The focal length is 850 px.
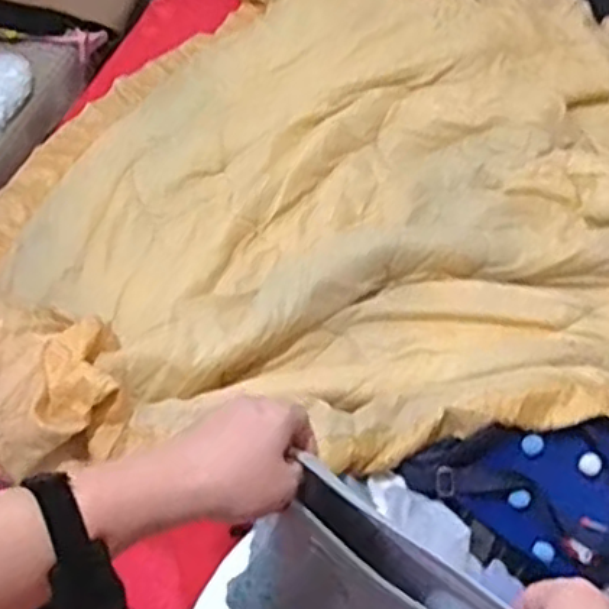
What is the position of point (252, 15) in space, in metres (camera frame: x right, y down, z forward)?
(-0.137, -0.757, 2.167)

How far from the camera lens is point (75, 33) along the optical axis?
2.21 metres

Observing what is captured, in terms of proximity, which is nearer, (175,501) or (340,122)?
(175,501)

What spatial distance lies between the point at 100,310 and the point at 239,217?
332 millimetres

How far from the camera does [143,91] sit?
1912mm

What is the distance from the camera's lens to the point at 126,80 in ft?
6.37

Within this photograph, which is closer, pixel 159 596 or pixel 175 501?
pixel 175 501

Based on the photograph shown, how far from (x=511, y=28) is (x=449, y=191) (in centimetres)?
60.4

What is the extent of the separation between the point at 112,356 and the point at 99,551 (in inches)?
30.72

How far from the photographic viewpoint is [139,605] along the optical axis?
1.18 meters

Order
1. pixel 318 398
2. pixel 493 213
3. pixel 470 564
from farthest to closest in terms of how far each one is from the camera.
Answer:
pixel 493 213 → pixel 318 398 → pixel 470 564

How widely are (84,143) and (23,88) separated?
36.0 cm

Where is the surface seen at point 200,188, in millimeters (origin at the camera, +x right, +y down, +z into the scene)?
(-209, -233, 1672)

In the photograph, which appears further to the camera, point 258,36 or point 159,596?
point 258,36

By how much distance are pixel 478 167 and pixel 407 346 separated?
1.794ft

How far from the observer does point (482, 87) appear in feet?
6.28

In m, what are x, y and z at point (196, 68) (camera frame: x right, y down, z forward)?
(-0.260, -0.564, 1.981)

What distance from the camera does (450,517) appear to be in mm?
1190

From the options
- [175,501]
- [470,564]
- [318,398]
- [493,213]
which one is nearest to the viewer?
[175,501]

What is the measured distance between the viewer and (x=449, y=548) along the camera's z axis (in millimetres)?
1114

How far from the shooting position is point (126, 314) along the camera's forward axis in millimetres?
1459

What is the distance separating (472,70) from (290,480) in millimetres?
1579

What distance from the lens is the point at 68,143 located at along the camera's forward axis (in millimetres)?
1759
